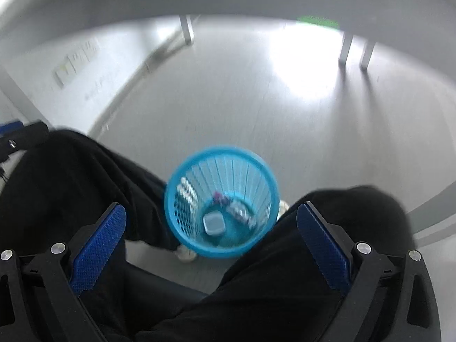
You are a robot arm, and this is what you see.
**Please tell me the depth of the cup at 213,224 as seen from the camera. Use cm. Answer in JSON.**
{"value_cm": 62.3}

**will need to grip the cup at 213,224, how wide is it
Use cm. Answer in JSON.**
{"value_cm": 6.5}

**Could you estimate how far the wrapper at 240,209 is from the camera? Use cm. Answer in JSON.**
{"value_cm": 65.3}

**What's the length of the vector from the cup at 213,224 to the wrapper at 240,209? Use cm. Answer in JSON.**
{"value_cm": 9.8}

